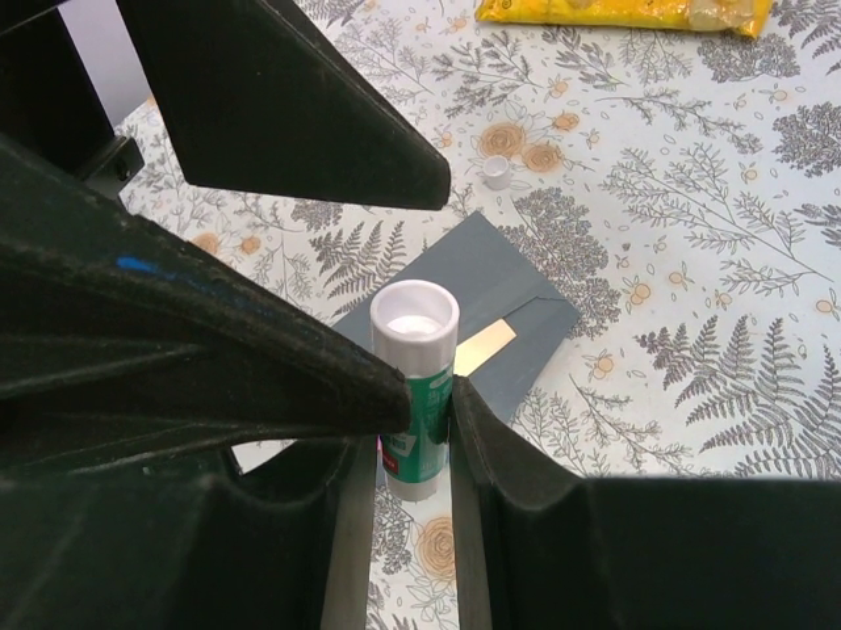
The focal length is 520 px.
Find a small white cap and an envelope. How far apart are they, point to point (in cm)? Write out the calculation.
Small white cap: pixel (497, 167), depth ~ 42.1 cm
Envelope: pixel (494, 285), depth ~ 39.9 cm
Difference in the image plane ~ 9.8 cm
Depth difference = 42.1 - 39.9 = 2.2 cm
Distance = sqrt(difference in the image plane**2 + depth difference**2) = sqrt(9.8**2 + 2.2**2) = 10.0 cm
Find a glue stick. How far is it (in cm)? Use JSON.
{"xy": [413, 311], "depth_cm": 11.7}
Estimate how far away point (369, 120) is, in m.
0.125
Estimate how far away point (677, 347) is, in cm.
34.4
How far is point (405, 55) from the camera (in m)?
0.515
